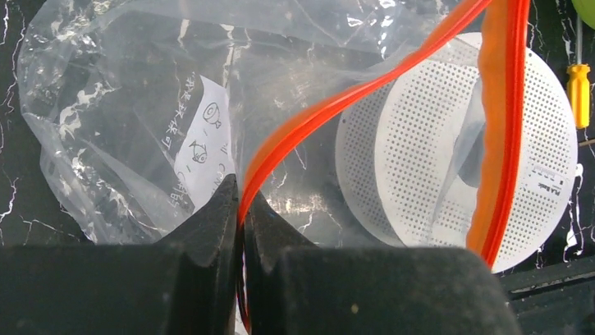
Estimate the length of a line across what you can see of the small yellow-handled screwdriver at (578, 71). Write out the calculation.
Actual size ≈ 12.7 cm
Endpoints: (578, 16), (578, 128)
Apparent size = 128 - 16 = 112 px
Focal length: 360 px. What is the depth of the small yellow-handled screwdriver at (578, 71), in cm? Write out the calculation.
Distance from the camera = focal length * actual size / apparent size = 360 * 12.7 / 112 = 40.8 cm
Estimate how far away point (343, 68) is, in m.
0.308
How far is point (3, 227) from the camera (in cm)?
27.2
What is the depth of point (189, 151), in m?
0.299
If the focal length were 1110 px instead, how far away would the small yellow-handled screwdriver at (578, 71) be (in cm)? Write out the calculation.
Distance from the camera = focal length * actual size / apparent size = 1110 * 12.7 / 112 = 125.9 cm
